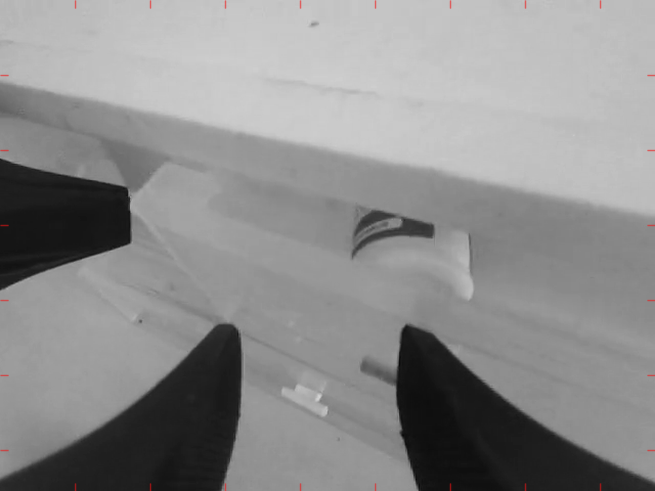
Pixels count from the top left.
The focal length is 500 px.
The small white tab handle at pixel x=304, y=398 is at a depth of 305 mm.
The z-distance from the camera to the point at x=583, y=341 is 150 mm.
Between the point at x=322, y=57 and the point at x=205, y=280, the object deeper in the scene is the point at x=205, y=280.
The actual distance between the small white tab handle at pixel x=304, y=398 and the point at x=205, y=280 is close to 104 mm.
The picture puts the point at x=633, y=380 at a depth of 149 mm.
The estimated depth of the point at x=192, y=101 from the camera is 138 mm.
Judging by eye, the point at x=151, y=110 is 141 mm from the camera.
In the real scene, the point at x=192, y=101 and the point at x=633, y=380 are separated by 149 mm, point to point.
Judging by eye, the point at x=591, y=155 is 92 mm from the camera.
